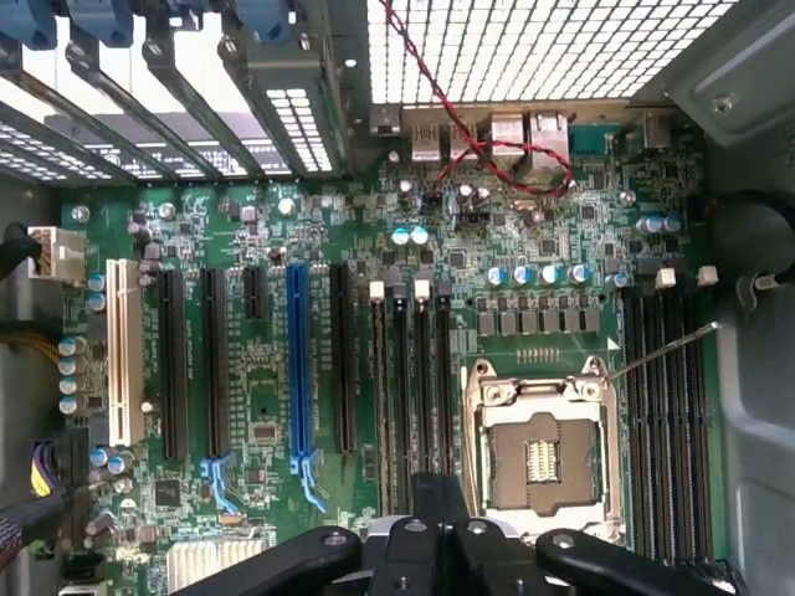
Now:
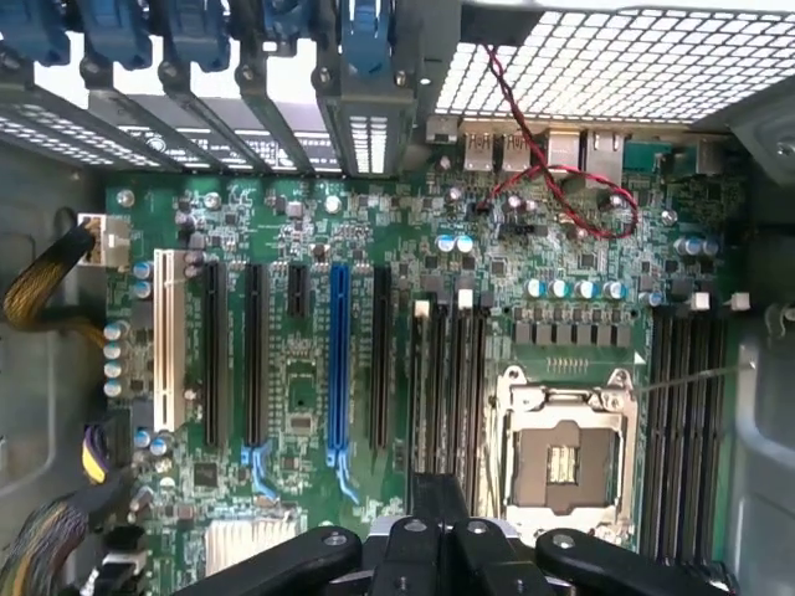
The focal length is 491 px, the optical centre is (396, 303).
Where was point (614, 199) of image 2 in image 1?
[569, 183]
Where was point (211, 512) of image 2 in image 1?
[175, 533]
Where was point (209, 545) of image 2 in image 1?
[172, 570]
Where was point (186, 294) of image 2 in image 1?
[143, 306]
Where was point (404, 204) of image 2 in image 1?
[358, 202]
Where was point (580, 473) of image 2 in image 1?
[562, 470]
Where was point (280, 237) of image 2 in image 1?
[235, 243]
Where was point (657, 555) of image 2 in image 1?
[655, 555]
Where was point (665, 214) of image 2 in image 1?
[623, 195]
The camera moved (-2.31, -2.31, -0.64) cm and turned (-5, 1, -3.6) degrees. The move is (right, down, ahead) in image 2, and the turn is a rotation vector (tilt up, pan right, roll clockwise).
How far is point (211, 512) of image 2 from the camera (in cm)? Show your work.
In image 1: (175, 533)
Lens distortion: small
Corrected for the turn = (175, 533) rotated by (5, -1, 3.6) degrees = (160, 470)
Disparity in x = 160 - 211 = -51 px
Pixels from centre = 160 - 396 = -236 px
Depth = (focal length · move right - pixels from centre · move ahead) / disparity = (491 · (-2.31) - (-236) · (-0.64)) / (-51) = (-1134.21 - 151.04) / (-51) = -1285.25 / (-51) = 25.2 cm
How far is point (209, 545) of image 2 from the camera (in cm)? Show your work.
In image 1: (172, 570)
Lens distortion: small
Corrected for the turn = (172, 570) rotated by (5, -1, 3.6) degrees = (156, 505)
Disparity in x = 156 - 209 = -53 px
Pixels from centre = 156 - 396 = -240 px
Depth = (focal length · move right - pixels from centre · move ahead) / disparity = (491 · (-2.31) - (-240) · (-0.64)) / (-53) = (-1134.21 - 153.6) / (-53) = -1287.81 / (-53) = 24.3 cm
